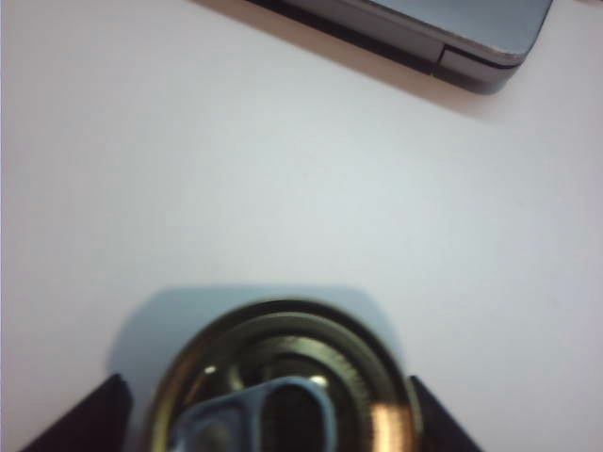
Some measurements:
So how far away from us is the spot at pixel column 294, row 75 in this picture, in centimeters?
~16.5 cm
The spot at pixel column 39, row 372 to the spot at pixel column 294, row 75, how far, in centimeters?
~12.9 cm
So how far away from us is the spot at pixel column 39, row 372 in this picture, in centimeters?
~12.1 cm
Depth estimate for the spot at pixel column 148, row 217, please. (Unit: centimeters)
~14.1 cm
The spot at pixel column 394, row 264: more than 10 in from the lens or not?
No
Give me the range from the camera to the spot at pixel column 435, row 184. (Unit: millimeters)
~148 mm
